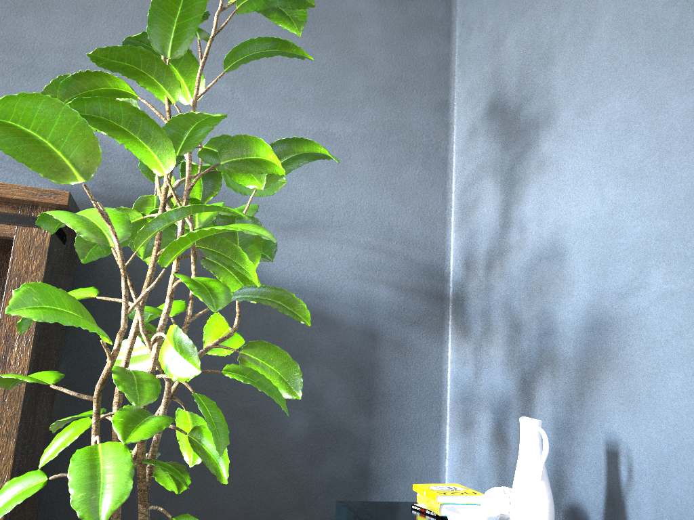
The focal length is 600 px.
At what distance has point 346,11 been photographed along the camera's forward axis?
2476 millimetres

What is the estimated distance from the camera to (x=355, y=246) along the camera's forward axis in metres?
2.30

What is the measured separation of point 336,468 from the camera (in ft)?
6.96

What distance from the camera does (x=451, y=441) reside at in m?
2.22

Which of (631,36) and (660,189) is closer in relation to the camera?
(660,189)

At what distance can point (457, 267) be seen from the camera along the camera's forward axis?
7.65 ft

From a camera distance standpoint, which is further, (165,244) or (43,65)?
(43,65)

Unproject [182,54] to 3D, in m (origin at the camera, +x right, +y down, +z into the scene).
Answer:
(-0.41, -0.54, 1.49)

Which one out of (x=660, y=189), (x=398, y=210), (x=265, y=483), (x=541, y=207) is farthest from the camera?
(x=398, y=210)

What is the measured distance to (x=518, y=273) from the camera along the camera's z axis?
189 cm

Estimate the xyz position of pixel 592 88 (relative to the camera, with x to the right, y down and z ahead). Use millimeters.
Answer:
(666, -492, 1629)

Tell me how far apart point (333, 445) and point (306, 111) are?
1.27m

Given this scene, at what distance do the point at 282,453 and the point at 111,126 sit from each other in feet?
4.14

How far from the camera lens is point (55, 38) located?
214cm

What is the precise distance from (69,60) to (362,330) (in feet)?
4.70

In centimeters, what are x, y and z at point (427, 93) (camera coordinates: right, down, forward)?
(34, -74, 251)

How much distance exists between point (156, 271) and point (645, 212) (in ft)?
5.01

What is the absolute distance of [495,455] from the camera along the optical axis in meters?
1.91

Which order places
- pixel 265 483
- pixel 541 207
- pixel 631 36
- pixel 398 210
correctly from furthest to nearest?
pixel 398 210, pixel 265 483, pixel 541 207, pixel 631 36

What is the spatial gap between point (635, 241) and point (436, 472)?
1.20m

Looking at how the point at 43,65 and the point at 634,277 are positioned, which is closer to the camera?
the point at 634,277

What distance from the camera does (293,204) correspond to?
226cm

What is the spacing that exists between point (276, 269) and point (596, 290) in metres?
1.12
